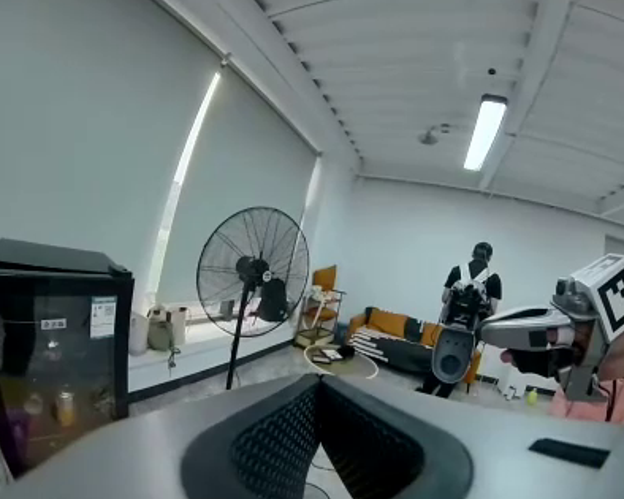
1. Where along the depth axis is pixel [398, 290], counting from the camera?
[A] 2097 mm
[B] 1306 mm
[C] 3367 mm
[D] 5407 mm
C
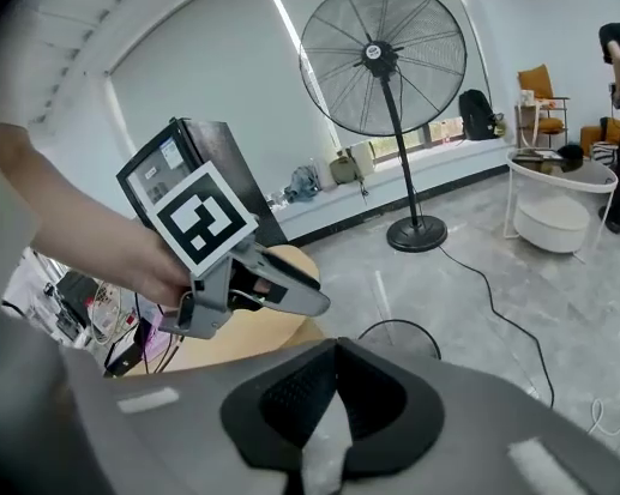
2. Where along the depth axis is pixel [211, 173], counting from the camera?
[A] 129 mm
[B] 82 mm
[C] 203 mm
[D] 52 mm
A
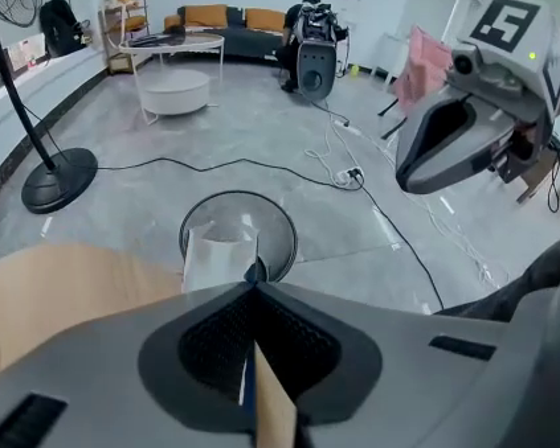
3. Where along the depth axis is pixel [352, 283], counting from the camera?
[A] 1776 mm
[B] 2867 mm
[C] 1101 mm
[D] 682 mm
D
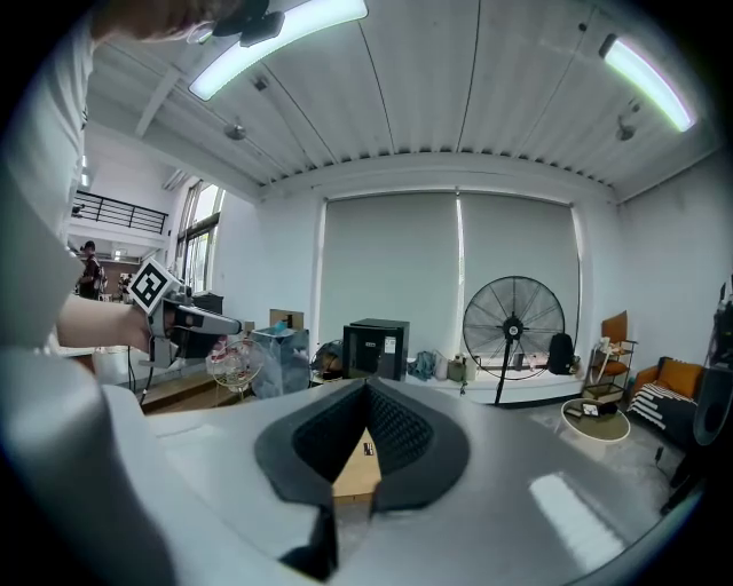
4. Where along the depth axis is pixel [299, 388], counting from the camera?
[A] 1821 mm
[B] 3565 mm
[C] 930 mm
A
